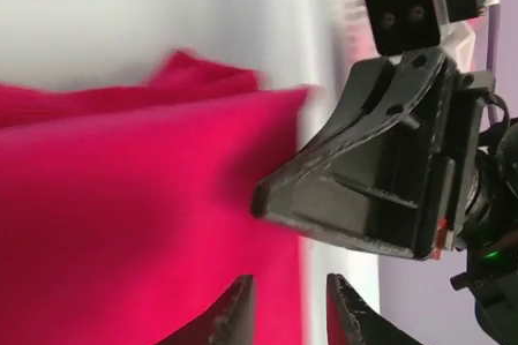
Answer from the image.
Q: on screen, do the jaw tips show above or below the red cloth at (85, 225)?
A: Below
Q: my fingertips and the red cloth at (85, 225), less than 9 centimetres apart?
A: Yes
